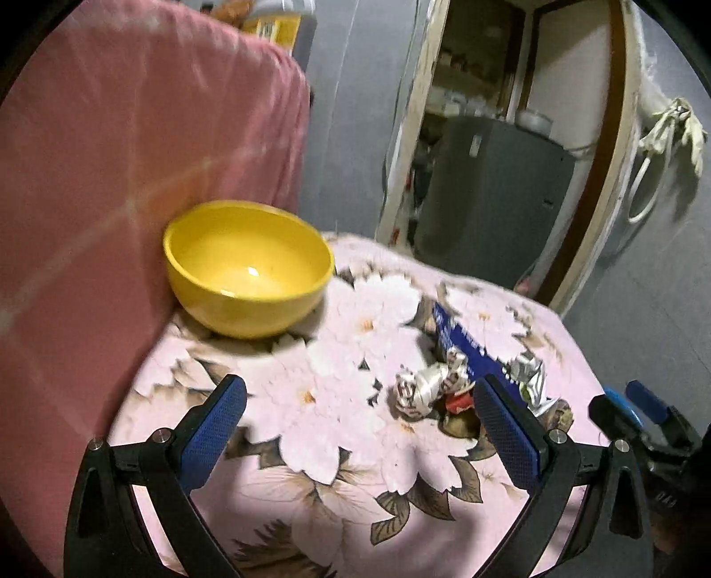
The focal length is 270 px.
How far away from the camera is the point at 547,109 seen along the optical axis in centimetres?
97.2

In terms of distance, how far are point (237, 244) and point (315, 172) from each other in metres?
0.404

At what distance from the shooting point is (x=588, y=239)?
2.173ft

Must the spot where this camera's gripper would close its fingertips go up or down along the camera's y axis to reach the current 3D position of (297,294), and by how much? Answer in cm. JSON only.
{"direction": "up", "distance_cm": 3.8}

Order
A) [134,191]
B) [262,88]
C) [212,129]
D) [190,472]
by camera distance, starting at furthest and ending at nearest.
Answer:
1. [262,88]
2. [212,129]
3. [134,191]
4. [190,472]

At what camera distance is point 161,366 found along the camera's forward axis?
0.154 metres

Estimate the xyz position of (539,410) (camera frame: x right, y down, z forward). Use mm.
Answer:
(148, 90, 171)

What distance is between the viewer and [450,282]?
0.969 ft

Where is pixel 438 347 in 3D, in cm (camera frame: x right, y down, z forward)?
(7.2, 4.2, 23.3)

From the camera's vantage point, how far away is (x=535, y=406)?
174mm

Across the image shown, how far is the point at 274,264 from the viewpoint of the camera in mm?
264

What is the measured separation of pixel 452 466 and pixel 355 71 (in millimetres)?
670

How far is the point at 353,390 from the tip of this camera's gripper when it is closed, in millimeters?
68

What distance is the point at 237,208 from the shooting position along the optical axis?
234 millimetres

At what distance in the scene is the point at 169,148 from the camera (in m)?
0.127

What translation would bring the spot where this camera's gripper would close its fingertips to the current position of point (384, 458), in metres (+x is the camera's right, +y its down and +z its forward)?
(0.017, 0.063, 0.017)

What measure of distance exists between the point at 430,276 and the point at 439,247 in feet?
3.265

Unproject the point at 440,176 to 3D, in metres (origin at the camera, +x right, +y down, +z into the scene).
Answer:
(0.421, -0.623, 1.240)

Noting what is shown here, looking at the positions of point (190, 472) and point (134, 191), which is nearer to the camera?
point (190, 472)

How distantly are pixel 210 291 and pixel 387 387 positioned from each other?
0.142m

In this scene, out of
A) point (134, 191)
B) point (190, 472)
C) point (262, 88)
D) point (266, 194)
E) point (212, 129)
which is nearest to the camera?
point (190, 472)

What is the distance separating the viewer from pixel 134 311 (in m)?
0.140

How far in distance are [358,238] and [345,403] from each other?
240mm

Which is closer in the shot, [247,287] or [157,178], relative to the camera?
[157,178]

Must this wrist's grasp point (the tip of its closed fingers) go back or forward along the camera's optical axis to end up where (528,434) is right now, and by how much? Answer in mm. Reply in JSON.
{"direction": "back", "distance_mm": 67}

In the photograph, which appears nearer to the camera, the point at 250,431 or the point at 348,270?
the point at 250,431

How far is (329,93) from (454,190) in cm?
78.9
